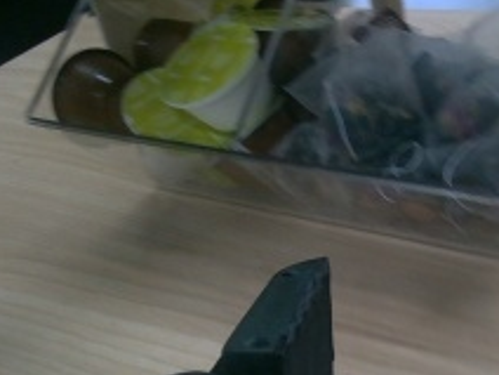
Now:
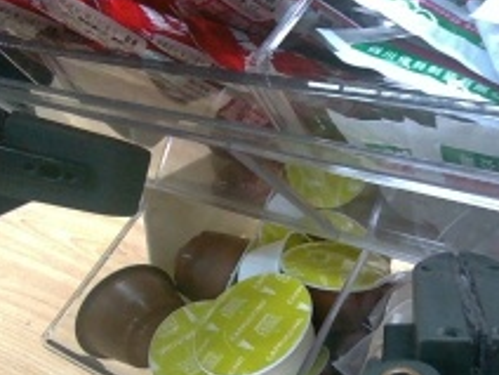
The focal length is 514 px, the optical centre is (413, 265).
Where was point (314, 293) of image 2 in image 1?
[259, 34]
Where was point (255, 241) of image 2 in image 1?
[201, 21]
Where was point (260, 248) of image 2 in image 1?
[207, 22]
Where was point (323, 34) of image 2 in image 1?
out of view
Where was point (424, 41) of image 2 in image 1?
out of view
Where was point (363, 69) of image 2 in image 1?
out of view
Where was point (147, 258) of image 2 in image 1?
[105, 47]
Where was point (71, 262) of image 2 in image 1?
hidden
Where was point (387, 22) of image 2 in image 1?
out of view
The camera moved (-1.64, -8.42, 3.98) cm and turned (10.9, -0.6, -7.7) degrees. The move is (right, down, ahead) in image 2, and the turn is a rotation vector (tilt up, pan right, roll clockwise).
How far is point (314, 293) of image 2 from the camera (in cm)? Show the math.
Same point in image 1: (259, 34)
Lens distortion: small
With the camera's turn undone = (259, 34) rotated by (-10.9, 0.6, 7.7) degrees = (299, 127)
Parallax in y = 127 - 293 = -166 px
Pixels from centre = 127 - 265 = -138 px
Depth = (focal length × move down - pixels from centre × move ahead) / parallax = (514 × (-8.42) - (-138) × 3.98) / (-166) = (-4327.88 - (-549.24)) / (-166) = -3778.64 / (-166) = 22.8 cm
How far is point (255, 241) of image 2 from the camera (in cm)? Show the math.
Same point in image 1: (201, 21)
Lens distortion: small
With the camera's turn undone = (201, 21) rotated by (-10.9, 0.6, 7.7) degrees = (248, 109)
Parallax in y = 109 - 241 = -132 px
Pixels from centre = 109 - 265 = -156 px
Depth = (focal length × move down - pixels from centre × move ahead) / parallax = (514 × (-8.42) - (-156) × 3.98) / (-132) = (-4327.88 - (-620.88)) / (-132) = -3707 / (-132) = 28.1 cm
